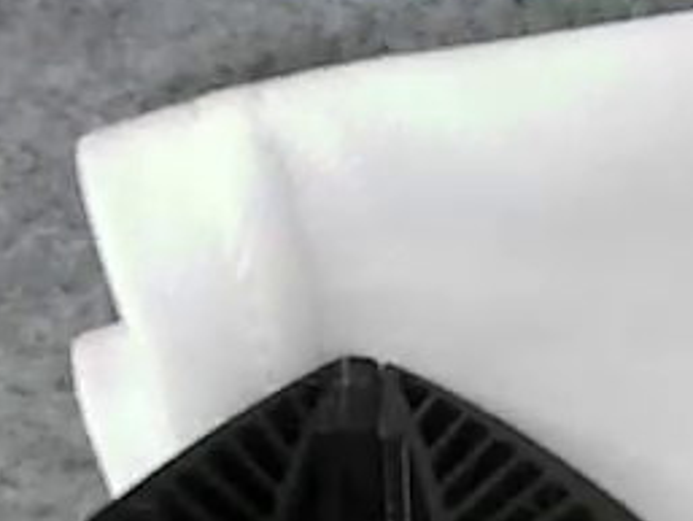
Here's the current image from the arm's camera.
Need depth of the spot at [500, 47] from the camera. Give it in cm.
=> ~11.8 cm.
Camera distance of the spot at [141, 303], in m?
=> ~0.121 m.
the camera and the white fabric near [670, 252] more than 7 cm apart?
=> Yes.
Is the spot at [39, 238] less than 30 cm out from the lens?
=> Yes.
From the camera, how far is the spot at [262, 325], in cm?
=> ~12.1 cm.
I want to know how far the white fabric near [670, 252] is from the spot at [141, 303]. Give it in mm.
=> ~52 mm.
